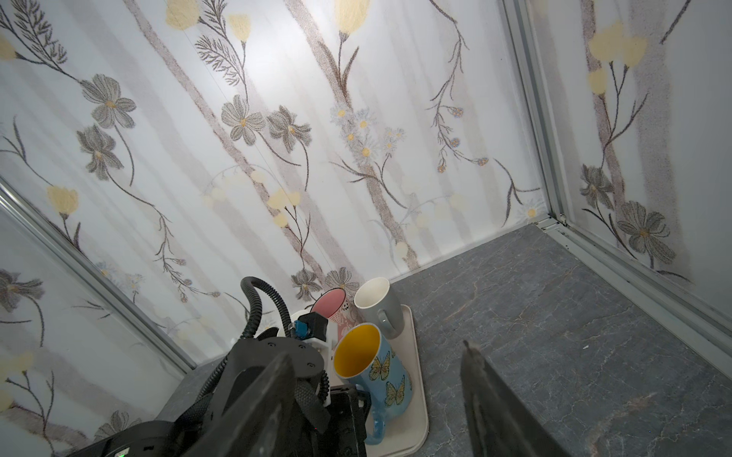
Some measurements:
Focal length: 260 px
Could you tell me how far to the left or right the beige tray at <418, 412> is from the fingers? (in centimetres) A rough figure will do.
7 cm to the right

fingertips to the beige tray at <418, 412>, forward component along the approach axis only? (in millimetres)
Approx. 165 mm

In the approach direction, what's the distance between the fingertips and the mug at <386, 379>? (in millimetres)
Approx. 165 mm

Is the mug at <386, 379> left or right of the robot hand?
Right

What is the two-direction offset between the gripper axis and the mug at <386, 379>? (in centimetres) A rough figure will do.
2 cm to the right / 26 cm down

